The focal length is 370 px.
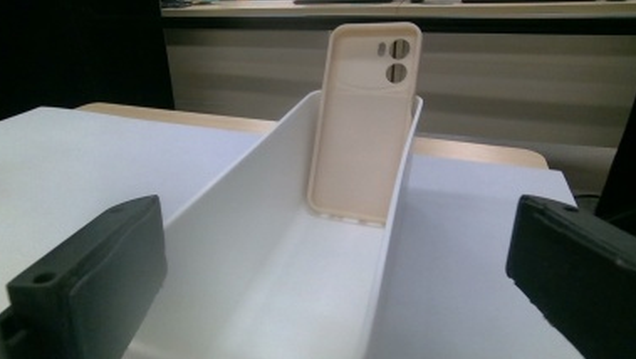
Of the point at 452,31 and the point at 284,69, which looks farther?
the point at 284,69

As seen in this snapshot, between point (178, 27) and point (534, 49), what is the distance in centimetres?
124.8

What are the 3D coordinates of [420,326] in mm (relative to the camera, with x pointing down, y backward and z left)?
(92, -228, -64)

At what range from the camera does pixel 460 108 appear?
1.483 meters

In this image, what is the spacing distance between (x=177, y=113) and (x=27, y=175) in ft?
0.913

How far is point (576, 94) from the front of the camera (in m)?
1.341

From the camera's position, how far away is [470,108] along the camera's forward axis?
4.829 ft

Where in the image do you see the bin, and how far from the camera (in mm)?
(225, 217), 203 mm

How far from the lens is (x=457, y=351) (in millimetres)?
213

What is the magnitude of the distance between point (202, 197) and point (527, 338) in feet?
0.676

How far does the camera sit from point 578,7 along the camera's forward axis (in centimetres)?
118.7

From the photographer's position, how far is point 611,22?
892 mm

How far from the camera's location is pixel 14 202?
0.358 metres

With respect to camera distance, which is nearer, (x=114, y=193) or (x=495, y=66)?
(x=114, y=193)

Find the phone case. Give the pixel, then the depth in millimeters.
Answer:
(363, 126), 322 millimeters

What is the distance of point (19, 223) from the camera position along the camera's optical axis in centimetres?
32.5

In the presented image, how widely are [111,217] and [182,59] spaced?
1887 millimetres

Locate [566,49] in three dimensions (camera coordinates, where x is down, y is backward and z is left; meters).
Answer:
(-0.446, -1.284, -0.851)

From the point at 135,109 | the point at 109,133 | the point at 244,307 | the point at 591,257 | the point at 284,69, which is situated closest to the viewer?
the point at 591,257
